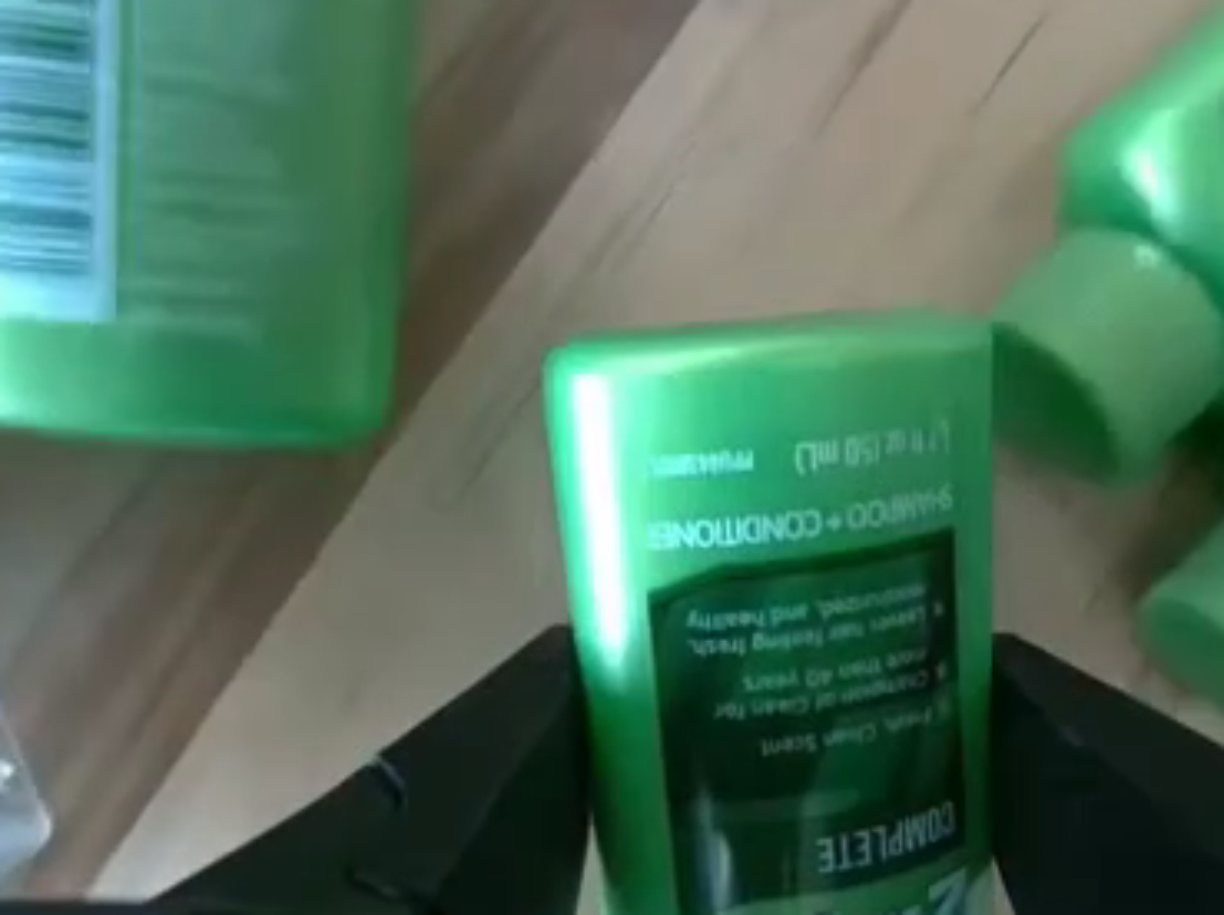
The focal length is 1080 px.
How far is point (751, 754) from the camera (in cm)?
8.6
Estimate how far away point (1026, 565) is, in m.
0.125
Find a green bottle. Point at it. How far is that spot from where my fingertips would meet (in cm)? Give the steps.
Where the fingertips would meet: pixel (779, 691), depth ≈ 11.0 cm
Green bottle: pixel (774, 445), depth ≈ 8.2 cm
Forward = object depth - fingertip depth = 8.2 - 11.0 = -2.8 cm
Right of the fingertips ≈ -0.3 cm
Down from the fingertips ≈ -2.3 cm
Straight-line distance = √(forward² + right² + down²) = √((-2.8)² + (-0.3)² + (-2.3)²) = 3.6 cm
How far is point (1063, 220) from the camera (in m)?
0.115
